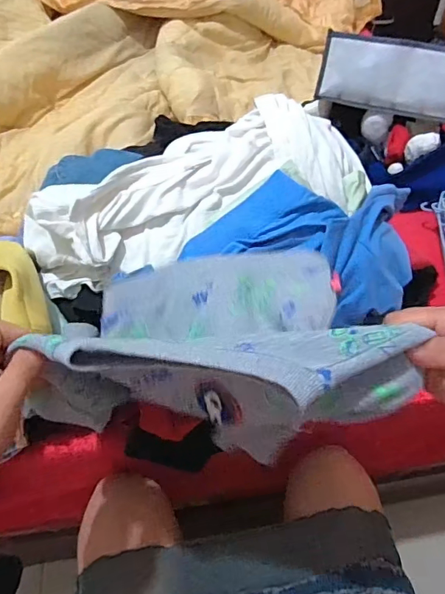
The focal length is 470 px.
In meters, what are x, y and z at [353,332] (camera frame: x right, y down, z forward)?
(0.086, 0.023, 0.305)

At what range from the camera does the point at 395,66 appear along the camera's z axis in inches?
33.21

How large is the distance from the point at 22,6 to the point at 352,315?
1.237 meters

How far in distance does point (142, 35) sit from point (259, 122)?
962mm

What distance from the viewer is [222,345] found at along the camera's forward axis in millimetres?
328

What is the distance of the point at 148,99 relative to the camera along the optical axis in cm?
107.9

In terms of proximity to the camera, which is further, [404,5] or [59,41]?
[404,5]

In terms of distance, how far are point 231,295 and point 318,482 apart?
0.944ft

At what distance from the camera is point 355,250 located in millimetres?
572

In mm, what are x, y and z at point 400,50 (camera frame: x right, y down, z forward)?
(316, -437, 827)

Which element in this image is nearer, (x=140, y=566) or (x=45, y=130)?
(x=140, y=566)

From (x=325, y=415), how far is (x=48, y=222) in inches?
15.71

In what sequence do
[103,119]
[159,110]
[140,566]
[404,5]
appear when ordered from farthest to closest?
[404,5], [159,110], [103,119], [140,566]

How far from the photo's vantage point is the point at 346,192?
608 mm

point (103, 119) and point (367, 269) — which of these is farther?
point (103, 119)

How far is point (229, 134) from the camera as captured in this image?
634 mm

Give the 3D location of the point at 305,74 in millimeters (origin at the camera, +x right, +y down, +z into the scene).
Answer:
(224, -598, 1253)

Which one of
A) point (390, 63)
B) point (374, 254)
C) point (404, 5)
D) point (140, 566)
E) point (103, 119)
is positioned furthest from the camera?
point (404, 5)

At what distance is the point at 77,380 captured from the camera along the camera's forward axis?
394mm

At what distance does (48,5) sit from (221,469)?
1438 millimetres

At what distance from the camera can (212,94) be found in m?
1.014

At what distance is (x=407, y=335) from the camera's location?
299 mm

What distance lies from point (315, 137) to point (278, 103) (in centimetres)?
7.8
